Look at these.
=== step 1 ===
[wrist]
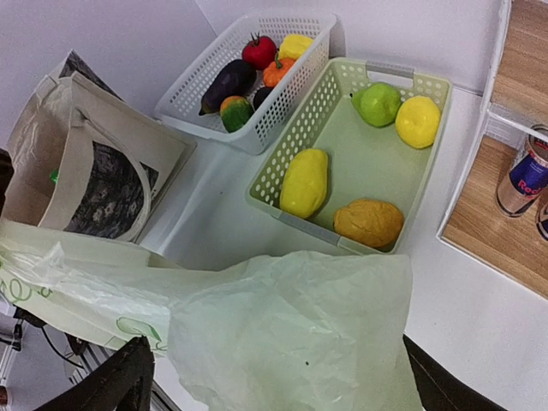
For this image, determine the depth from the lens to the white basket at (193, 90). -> about 0.589 m
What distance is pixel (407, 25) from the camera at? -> about 0.412 m
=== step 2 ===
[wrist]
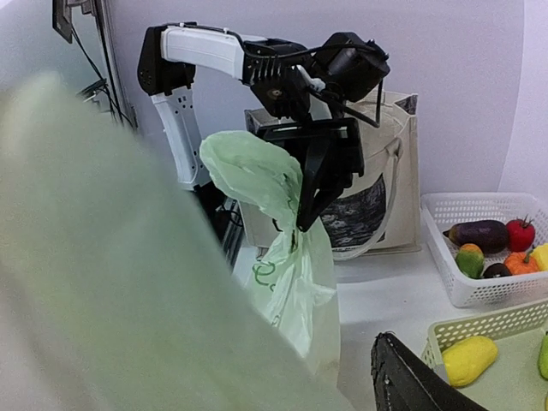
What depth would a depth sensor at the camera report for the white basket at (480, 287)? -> about 0.359 m
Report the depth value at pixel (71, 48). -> about 0.692 m
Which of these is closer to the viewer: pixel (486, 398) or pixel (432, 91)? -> pixel (486, 398)
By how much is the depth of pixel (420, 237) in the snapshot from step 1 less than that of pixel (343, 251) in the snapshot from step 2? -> 0.133 m
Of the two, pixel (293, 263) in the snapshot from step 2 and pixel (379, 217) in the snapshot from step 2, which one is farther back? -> pixel (379, 217) in the snapshot from step 2
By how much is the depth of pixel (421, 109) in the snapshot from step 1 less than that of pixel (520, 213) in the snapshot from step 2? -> 0.162 m
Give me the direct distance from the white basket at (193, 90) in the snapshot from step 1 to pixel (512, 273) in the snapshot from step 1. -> about 0.657 m
